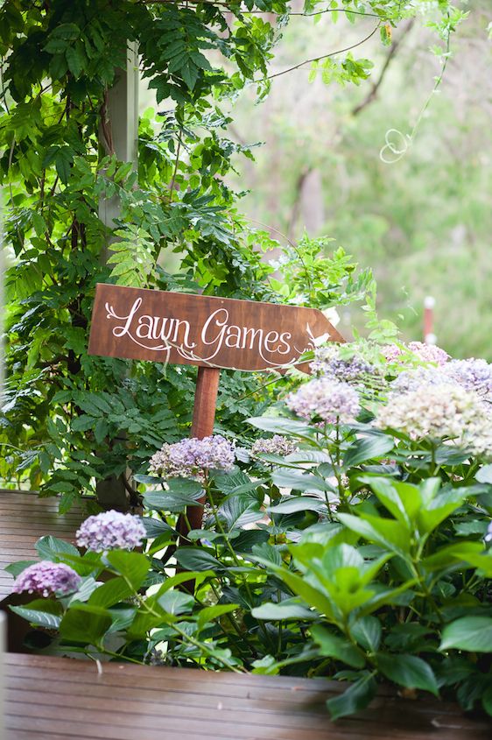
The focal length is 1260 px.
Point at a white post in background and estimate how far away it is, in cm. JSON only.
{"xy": [125, 151], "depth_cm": 280.4}
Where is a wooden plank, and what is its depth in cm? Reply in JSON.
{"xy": [202, 328], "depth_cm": 239.9}
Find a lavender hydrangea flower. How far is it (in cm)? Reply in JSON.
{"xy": [440, 416], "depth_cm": 198.8}
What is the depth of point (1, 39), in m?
2.663
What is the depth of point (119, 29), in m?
2.601
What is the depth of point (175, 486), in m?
2.264
